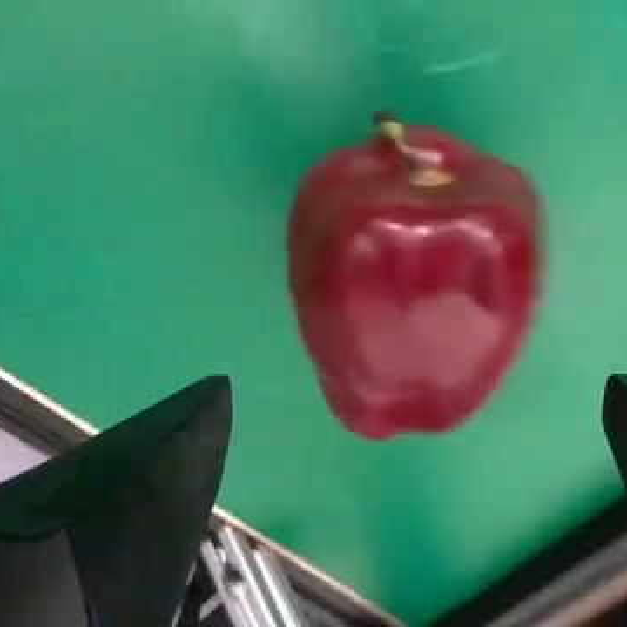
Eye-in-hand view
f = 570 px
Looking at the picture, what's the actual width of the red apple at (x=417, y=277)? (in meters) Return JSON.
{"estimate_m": 0.064}
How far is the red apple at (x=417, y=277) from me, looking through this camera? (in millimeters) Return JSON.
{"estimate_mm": 133}
